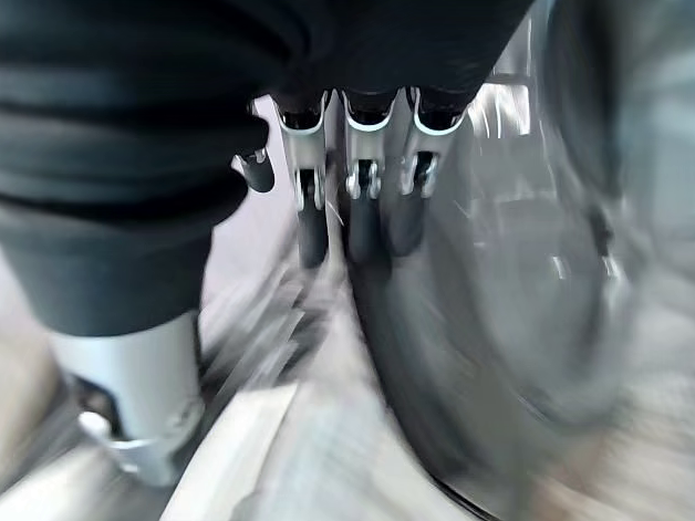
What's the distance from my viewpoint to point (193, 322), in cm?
7.5cm
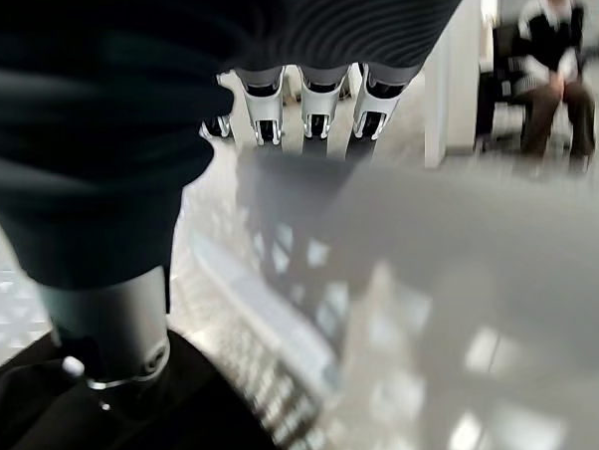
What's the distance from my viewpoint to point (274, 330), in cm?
10.9cm
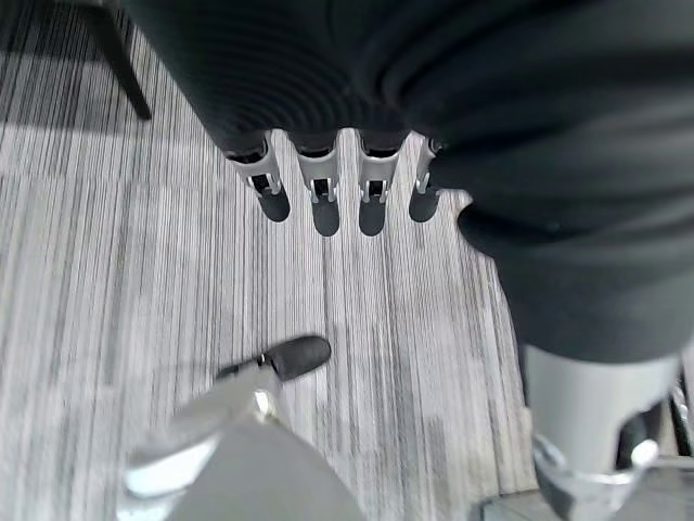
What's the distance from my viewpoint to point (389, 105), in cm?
7.1cm
